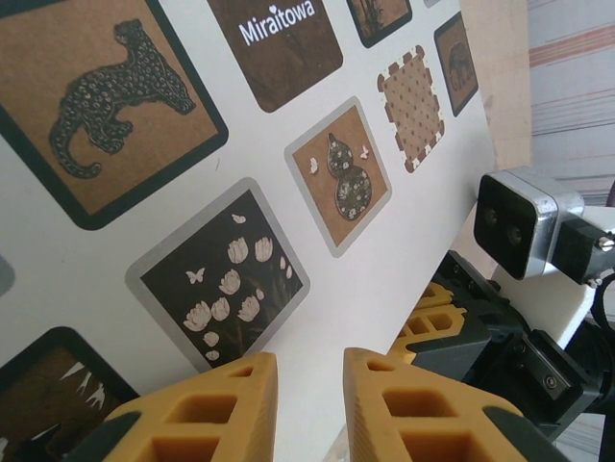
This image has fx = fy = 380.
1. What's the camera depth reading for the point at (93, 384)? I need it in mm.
70
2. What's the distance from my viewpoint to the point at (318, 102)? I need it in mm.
104
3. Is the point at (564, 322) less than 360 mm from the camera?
yes
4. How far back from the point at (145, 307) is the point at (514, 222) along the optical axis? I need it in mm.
83
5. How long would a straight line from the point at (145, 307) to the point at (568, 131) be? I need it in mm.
676
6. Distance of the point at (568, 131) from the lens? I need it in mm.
566
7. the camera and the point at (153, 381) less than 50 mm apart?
no
